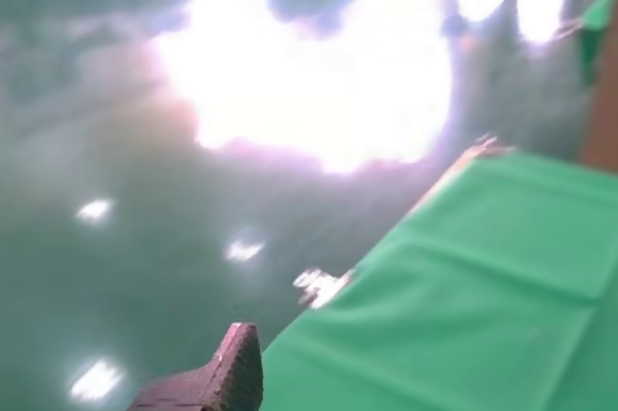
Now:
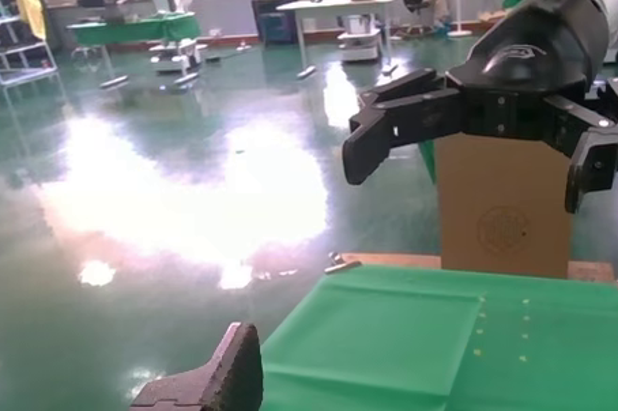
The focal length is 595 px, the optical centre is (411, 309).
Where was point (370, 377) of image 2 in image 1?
[517, 266]
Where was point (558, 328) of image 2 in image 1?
out of view
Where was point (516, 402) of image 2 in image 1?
out of view
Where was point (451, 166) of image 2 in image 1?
[613, 66]
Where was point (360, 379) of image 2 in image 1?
[506, 265]
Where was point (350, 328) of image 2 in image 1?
[498, 214]
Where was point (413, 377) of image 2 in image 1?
[560, 274]
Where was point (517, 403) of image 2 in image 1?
out of view
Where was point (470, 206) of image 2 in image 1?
out of view
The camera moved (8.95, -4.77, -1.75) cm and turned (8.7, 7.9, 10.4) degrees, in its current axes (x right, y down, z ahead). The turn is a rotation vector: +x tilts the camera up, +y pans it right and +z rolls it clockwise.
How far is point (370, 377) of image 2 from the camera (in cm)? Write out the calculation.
Same point in image 1: (517, 266)
Lens distortion: small
Corrected for the turn = (517, 266) rotated by (-8.7, -7.9, -10.4) degrees = (433, 345)
Disparity in x = 433 - 370 = 63 px
Pixels from centre = 433 - 411 = 22 px
Depth = (focal length · move right - pixels from centre · move ahead) / disparity = (595 · 8.95 - 22 · (-1.75)) / 63 = (5325.25 - (-38.5)) / 63 = 5363.75 / 63 = 85.1 cm
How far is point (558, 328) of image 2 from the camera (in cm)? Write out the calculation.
Same point in image 1: out of view, so can't triangulate
Depth by eye ≈ 94.7 cm
